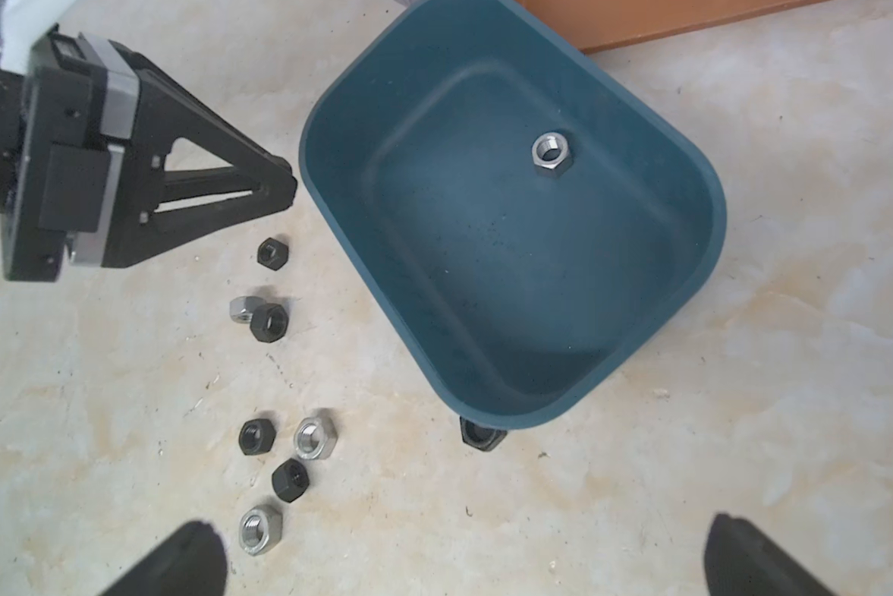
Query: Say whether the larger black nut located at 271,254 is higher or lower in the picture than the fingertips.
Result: Higher.
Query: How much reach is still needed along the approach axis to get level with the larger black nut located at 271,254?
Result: ~271 mm.
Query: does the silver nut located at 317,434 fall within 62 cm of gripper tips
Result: Yes.
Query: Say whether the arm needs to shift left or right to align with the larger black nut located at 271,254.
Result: Left.
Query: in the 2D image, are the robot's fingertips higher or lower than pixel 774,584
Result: Higher.
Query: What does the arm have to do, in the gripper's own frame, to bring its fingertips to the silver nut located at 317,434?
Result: 96 mm to the left, 161 mm down and 175 mm forward.
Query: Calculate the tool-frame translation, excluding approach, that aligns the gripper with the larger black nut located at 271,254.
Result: 147 mm to the left and 92 mm down.
